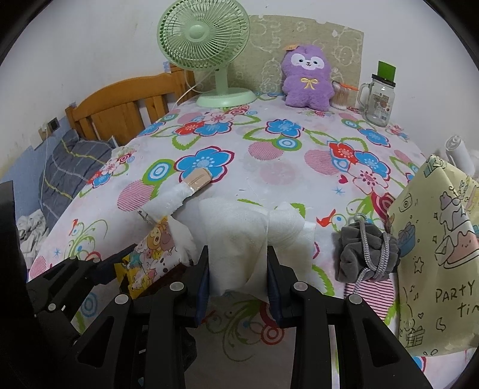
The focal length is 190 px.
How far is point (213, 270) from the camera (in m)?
0.095
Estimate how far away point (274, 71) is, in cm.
46.5
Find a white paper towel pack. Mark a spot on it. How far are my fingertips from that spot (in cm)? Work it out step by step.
Where the fingertips would meet: pixel (239, 256), depth ≈ 12.9 cm
White paper towel pack: pixel (240, 231), depth ≈ 9.4 cm
Forward = object depth − fingertip depth = 9.4 − 12.9 = -3.5 cm
Right of the fingertips ≈ 0.0 cm
Down from the fingertips ≈ -2.3 cm
Total distance = √(forward² + right² + down²) = √((-3.5)² + 0.0² + (-2.3)²) = 4.2 cm
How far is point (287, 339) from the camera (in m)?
0.106
